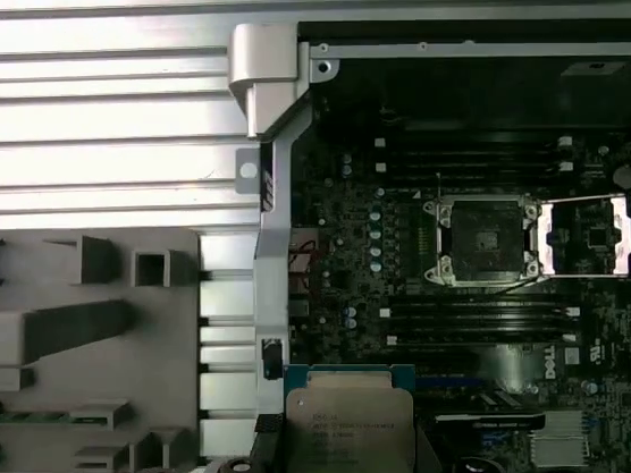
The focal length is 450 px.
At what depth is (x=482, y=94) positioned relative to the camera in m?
0.29

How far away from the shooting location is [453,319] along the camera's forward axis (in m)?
0.36

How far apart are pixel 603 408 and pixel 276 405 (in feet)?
0.97

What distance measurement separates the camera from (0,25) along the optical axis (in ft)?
1.37

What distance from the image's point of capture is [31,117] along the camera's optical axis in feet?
1.34

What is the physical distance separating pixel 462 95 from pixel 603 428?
0.29 meters

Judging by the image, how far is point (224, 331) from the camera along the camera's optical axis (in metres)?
0.39

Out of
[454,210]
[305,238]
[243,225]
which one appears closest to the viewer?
[305,238]

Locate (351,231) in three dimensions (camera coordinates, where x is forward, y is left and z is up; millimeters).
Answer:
(370, -29, 3)

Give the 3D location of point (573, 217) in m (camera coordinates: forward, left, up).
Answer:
(0.366, -0.213, 0.016)

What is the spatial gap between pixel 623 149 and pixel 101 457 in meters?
0.49

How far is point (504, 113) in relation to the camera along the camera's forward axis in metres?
0.34

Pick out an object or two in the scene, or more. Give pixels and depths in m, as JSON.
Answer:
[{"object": "cpu", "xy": [351, 444], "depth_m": 0.147}]

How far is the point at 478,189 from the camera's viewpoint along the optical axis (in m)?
0.37

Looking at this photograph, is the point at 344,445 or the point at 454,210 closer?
the point at 344,445

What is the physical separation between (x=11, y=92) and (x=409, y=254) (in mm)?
381

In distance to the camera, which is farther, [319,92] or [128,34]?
[128,34]

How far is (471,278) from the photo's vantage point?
1.193 feet
